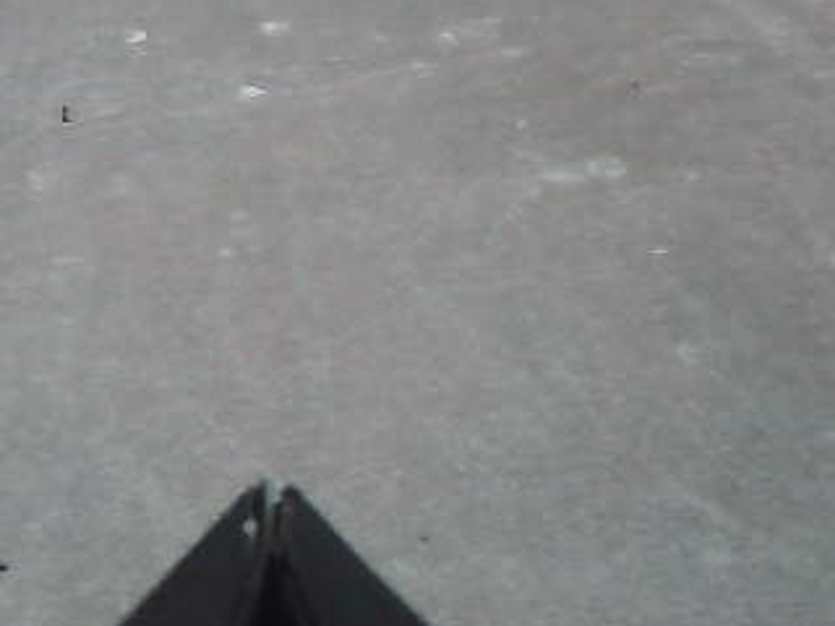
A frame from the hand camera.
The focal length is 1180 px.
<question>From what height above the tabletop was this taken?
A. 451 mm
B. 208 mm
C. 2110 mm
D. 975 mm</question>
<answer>B</answer>
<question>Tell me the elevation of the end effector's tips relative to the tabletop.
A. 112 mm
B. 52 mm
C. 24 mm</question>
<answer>A</answer>
